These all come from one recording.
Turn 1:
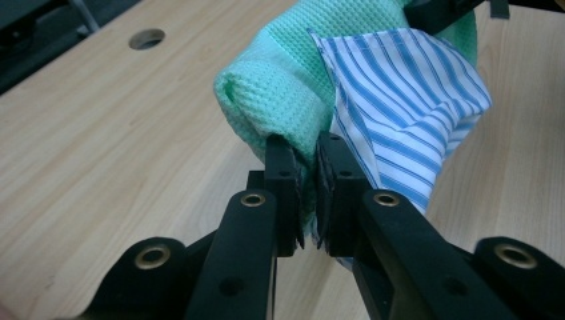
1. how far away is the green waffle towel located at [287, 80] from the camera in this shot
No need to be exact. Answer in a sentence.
The green waffle towel located at [287, 80] has a depth from the camera of 11 centimetres.
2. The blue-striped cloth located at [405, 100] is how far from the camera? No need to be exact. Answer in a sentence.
The camera is separated from the blue-striped cloth located at [405, 100] by 14 centimetres.
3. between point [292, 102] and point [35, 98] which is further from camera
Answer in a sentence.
Out of point [292, 102] and point [35, 98], the one further from the camera is point [35, 98].
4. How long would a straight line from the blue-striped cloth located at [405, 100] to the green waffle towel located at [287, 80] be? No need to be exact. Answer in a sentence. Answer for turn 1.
distance from the blue-striped cloth located at [405, 100] to the green waffle towel located at [287, 80] is roughly 6 centimetres
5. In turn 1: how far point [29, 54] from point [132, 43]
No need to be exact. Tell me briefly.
The Euclidean distance from point [29, 54] to point [132, 43] measures 170 centimetres.
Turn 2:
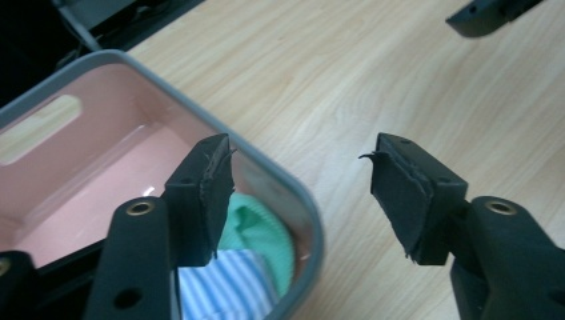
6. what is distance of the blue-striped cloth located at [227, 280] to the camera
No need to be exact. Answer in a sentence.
From where the picture was taken, the blue-striped cloth located at [227, 280] is about 18 centimetres away.
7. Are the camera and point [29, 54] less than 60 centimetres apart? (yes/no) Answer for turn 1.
No.
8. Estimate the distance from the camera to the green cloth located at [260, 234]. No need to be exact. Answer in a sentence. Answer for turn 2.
Measured from the camera, the green cloth located at [260, 234] is 21 centimetres away.
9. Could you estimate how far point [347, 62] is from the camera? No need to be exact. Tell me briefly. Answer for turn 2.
Point [347, 62] sits 31 centimetres from the camera.
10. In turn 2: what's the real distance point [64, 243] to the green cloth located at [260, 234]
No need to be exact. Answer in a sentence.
The direct distance between point [64, 243] and the green cloth located at [260, 234] works out to 18 centimetres.
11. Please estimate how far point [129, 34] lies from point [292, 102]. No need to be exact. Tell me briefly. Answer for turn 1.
Between point [129, 34] and point [292, 102], the distance is 39 centimetres.
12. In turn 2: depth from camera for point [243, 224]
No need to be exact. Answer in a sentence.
The estimated depth of point [243, 224] from the camera is 21 centimetres.
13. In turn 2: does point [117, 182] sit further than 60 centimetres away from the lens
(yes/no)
No.
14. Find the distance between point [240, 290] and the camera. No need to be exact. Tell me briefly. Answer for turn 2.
The depth of point [240, 290] is 18 centimetres.
